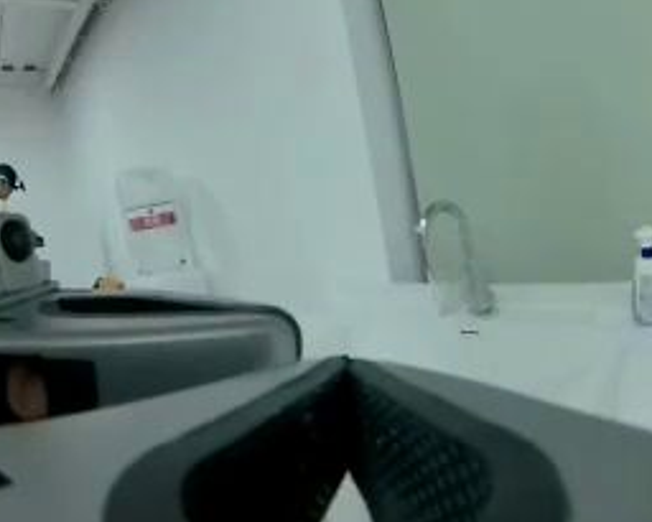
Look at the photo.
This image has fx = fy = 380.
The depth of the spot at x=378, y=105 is 3.2 feet.
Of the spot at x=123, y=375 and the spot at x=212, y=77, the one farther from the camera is the spot at x=212, y=77.
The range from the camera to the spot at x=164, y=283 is 5.3 feet.
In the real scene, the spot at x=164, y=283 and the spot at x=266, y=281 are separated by 1.6 feet, point to point.
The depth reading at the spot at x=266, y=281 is 4.7 feet.
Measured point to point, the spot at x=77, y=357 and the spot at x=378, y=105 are 3.3 feet apart.
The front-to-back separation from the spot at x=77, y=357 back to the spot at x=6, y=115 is 9.6 feet.
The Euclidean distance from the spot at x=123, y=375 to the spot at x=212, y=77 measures 4.9 feet.
